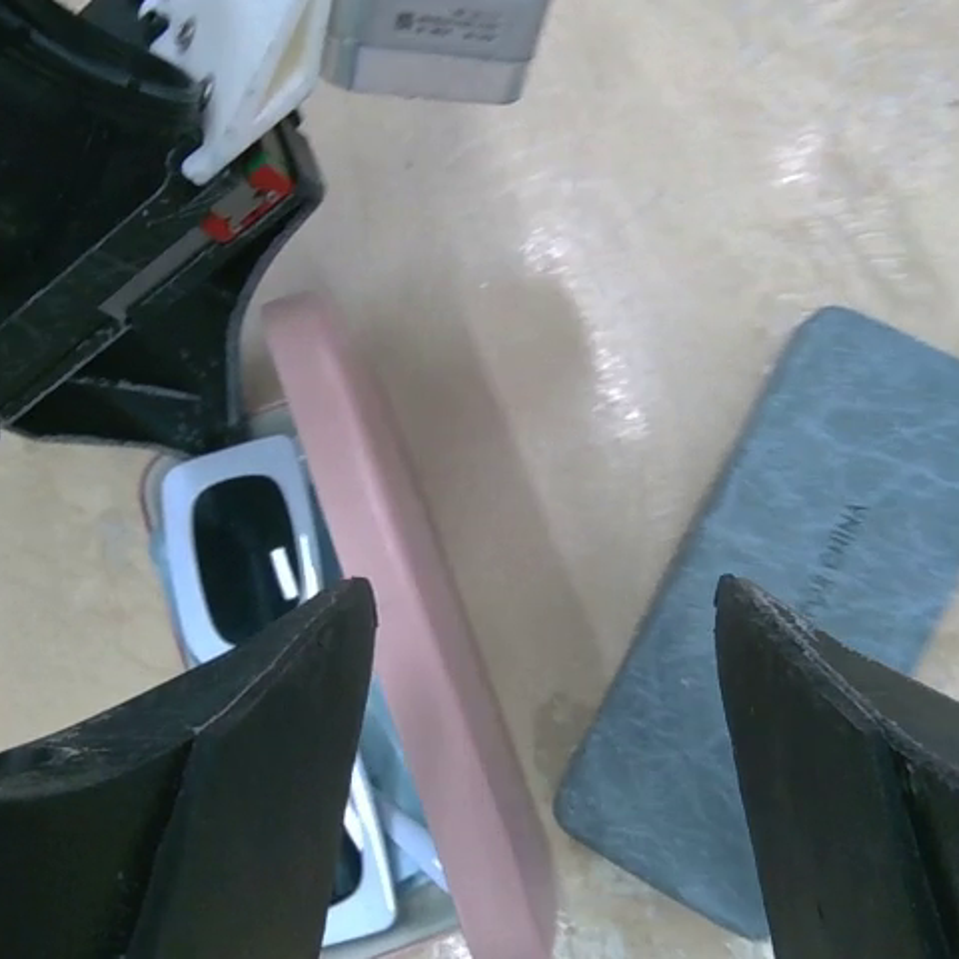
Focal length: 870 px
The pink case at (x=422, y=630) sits 189 mm from the camera.
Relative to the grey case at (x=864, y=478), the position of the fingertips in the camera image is lower.
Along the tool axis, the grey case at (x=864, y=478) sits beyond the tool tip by 76 mm.
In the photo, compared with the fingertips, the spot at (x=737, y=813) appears lower.
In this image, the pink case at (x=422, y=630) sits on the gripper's left.
